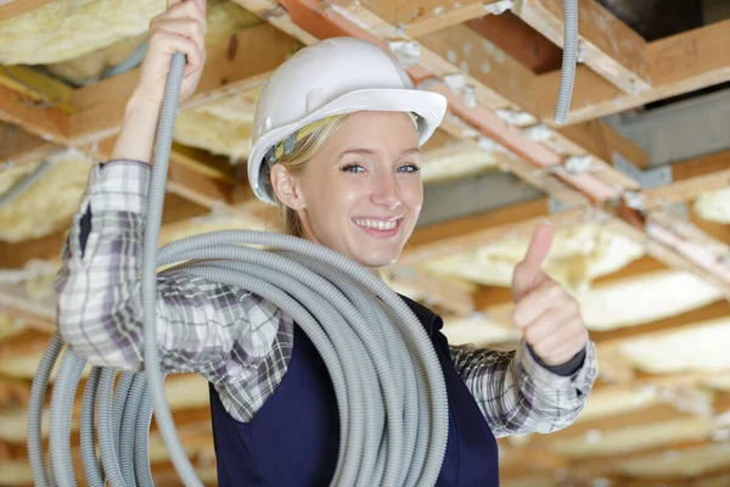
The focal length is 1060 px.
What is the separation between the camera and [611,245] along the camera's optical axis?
420 cm

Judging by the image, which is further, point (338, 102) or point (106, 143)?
point (106, 143)

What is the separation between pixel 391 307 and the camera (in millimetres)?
1634

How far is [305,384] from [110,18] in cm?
157

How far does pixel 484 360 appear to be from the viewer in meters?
1.96

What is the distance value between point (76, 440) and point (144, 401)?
5.47 meters

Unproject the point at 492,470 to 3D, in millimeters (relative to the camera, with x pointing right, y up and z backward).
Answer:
(205, -365, -1713)

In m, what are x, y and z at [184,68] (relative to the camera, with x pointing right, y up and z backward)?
(-0.26, 0.25, -1.51)

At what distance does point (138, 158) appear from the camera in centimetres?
144

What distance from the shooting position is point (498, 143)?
11.0ft

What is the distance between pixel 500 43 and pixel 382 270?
4.07 feet

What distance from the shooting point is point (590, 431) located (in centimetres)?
664

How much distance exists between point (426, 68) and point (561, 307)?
1460mm

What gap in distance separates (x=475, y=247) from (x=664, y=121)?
0.85 meters

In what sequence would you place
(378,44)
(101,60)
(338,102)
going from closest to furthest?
(338,102) < (378,44) < (101,60)

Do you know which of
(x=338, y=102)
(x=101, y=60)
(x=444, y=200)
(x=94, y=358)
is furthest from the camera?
(x=444, y=200)

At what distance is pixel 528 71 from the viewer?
321 cm

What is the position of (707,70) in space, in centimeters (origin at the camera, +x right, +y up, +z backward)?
(94, 48, -292)

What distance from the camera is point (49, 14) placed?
9.16ft

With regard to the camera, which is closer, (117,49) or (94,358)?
(94,358)

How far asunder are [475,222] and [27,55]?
1714 millimetres

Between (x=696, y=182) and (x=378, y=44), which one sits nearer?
(x=378, y=44)

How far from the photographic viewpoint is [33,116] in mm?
3170
